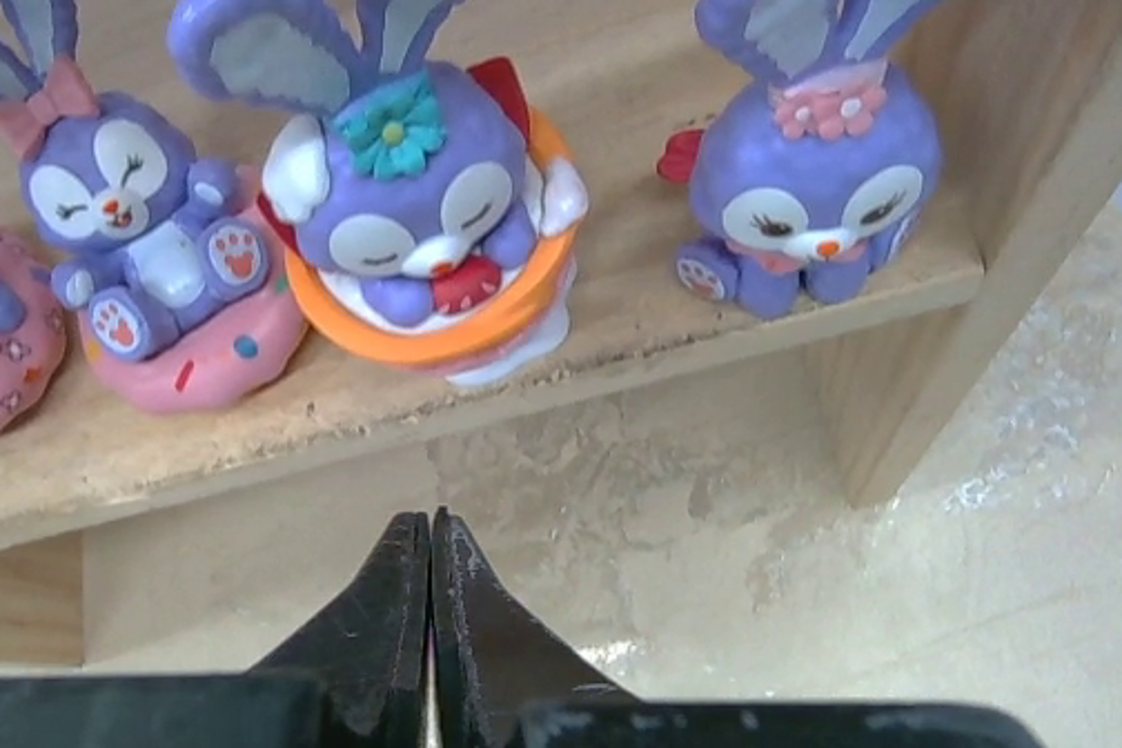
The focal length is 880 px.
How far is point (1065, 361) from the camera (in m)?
0.345
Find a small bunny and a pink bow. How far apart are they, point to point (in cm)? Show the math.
Small bunny: at (121, 192), depth ≈ 17.7 cm
Pink bow: at (67, 96), depth ≈ 17.1 cm
Gap across the image ≈ 1.9 cm
Depth gap = 17.7 - 17.1 = 0.6 cm
Total distance = √(gap across the image² + depth gap²) = √(1.9² + 0.6²) = 2.0 cm
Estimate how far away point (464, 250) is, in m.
0.132
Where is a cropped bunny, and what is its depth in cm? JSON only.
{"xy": [399, 174], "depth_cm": 11.8}
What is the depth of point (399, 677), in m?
0.081
